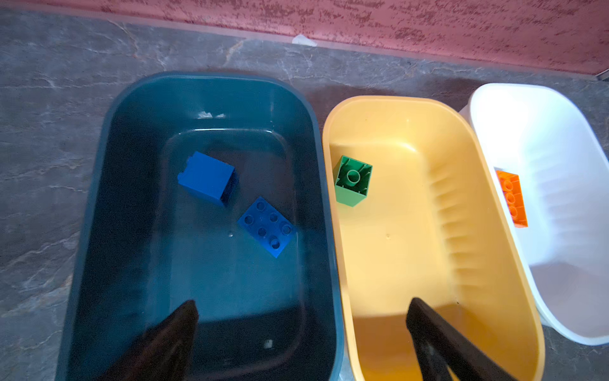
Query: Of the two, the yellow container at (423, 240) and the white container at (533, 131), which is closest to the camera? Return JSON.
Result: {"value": "yellow container"}
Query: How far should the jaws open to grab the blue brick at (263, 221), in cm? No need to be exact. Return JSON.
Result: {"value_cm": 3}
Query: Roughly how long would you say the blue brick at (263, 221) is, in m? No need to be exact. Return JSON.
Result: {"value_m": 0.05}
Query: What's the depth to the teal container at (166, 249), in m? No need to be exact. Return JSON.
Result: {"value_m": 0.20}
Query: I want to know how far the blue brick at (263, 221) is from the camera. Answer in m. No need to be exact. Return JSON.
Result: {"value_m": 0.20}
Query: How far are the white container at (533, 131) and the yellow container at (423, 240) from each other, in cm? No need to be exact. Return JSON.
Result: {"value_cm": 22}
